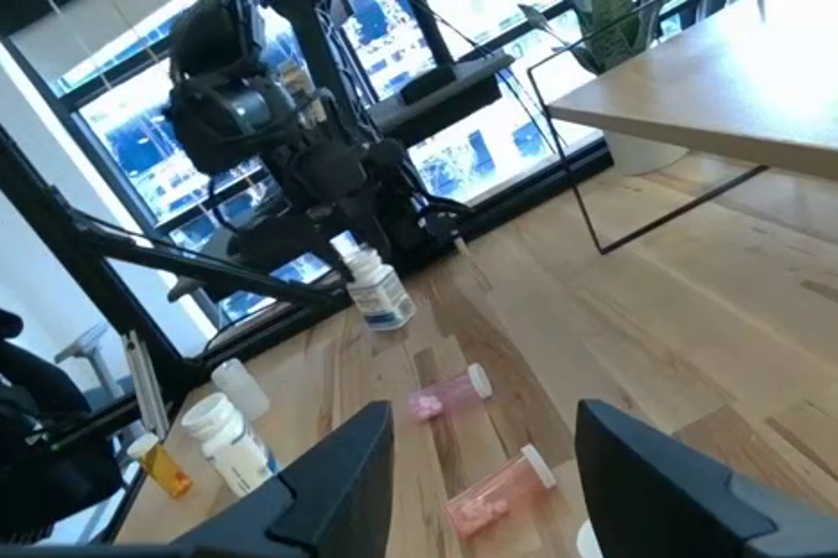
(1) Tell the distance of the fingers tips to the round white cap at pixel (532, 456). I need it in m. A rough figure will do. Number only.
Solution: 0.24
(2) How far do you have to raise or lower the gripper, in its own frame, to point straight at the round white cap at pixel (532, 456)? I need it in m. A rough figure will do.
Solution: 0.13 down
